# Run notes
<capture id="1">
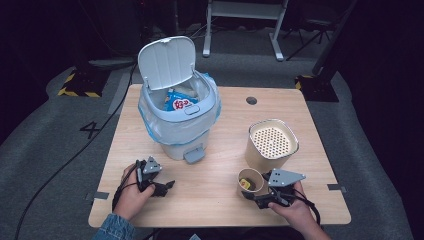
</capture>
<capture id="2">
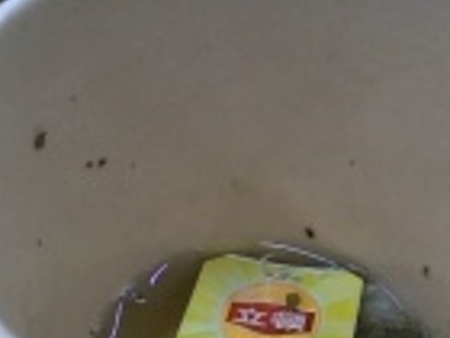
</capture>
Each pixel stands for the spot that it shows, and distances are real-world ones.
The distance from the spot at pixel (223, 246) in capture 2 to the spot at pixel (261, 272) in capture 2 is one centimetre.
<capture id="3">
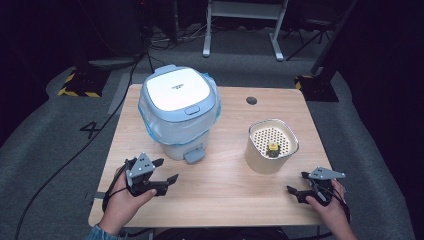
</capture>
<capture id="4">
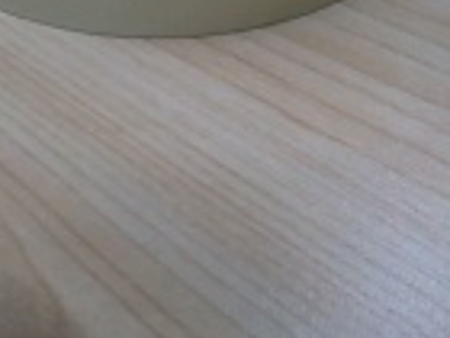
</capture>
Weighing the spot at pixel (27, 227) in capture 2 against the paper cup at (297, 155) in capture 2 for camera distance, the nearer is the spot at pixel (27, 227) in capture 2.
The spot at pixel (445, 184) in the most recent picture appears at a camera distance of twelve centimetres.
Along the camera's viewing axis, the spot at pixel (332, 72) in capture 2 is ten centimetres out.
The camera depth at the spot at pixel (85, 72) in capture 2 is nine centimetres.
